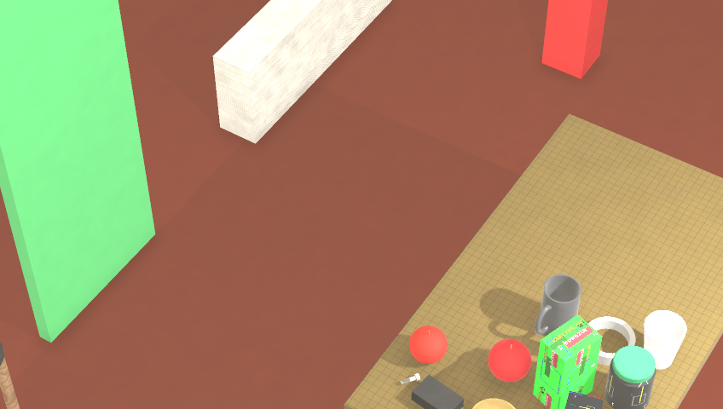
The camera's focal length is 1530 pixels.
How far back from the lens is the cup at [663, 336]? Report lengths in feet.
9.3

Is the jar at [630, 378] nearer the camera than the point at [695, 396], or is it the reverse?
jar at [630, 378]

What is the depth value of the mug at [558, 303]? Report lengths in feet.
9.2

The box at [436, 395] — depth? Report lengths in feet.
9.1

